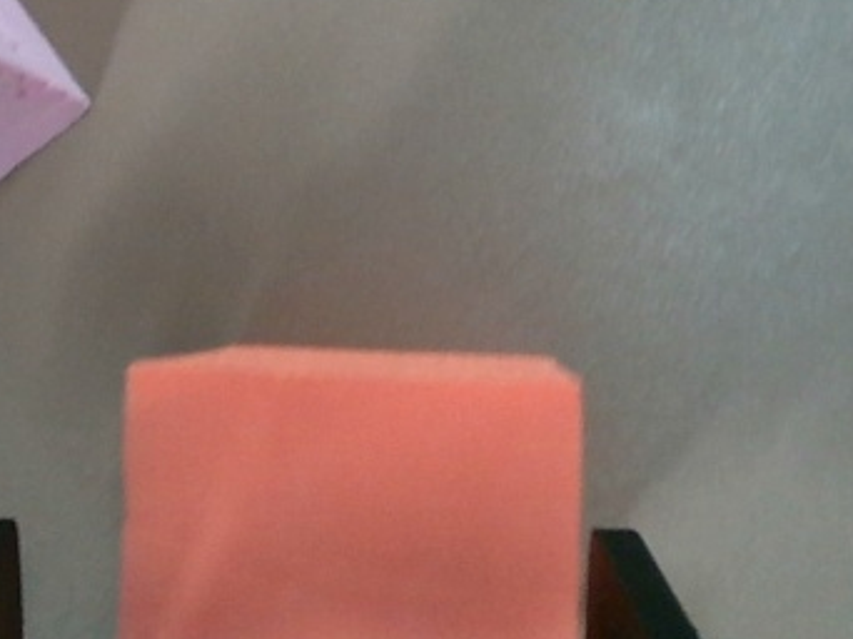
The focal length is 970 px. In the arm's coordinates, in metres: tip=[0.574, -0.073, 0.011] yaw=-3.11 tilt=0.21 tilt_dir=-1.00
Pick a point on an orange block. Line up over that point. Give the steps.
Orange block: at (350, 552)
Going straight down, the gripper lands at: (306, 578)
Error right in the picture ≈ 0.013 m
Error up in the picture ≈ 0.013 m
Picture right, in the arm's axes = (cos(yaw), sin(yaw)) = (cos(-3.11), sin(-3.11)) = (-1.000, -0.032)
Picture up, in the arm's axes = (-sin(yaw), cos(yaw)) = (0.032, -1.000)
Move = error right × picture right + error up × picture up = 0.013 × (-1.000, -0.032) + 0.013 × (0.032, -1.000) = (-0.013, -0.013) m
Target = tip + move = (0.574, -0.073) + (-0.013, -0.013) = (0.561, -0.086) m
Length of the move = √((-0.013)² + (-0.013)²) = 0.018 m
Lined up before the move (within 0.02 m)? 0.018 < 0.02, so yes
